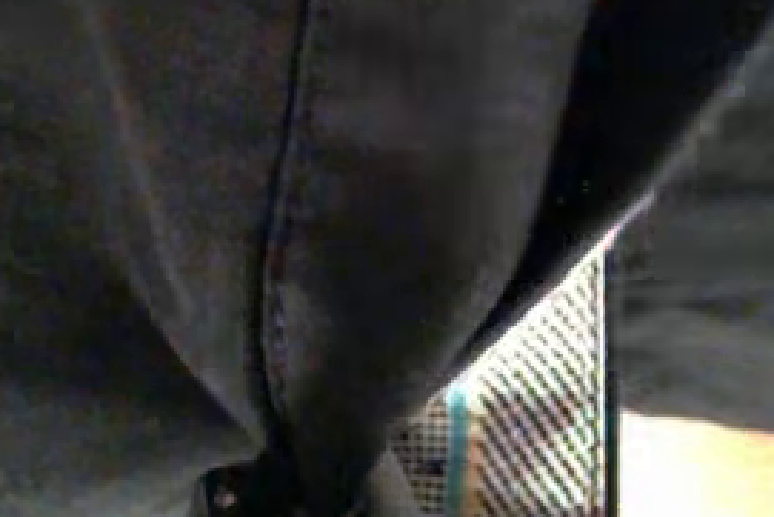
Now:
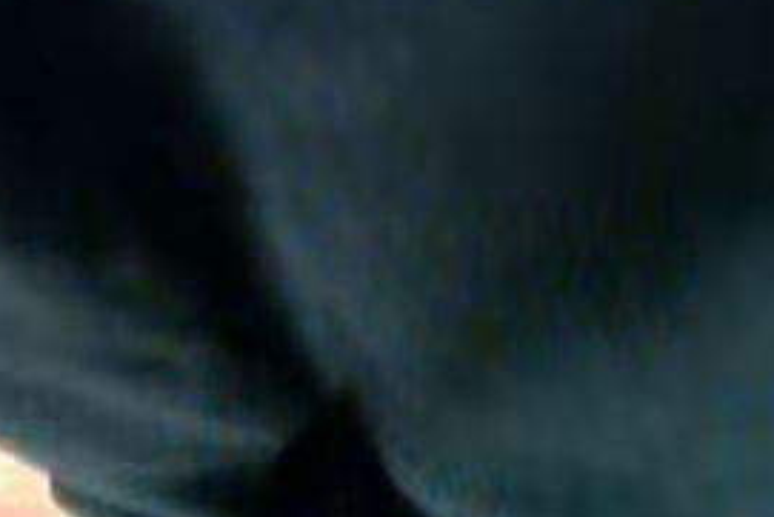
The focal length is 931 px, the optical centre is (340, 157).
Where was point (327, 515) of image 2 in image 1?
on the gripper
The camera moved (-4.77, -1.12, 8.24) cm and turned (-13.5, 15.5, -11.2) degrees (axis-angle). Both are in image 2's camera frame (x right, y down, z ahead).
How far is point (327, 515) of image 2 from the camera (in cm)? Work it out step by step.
Match in image 1: it moves with the camera, so can't triangulate
Estimated depth ≈ 7.5 cm
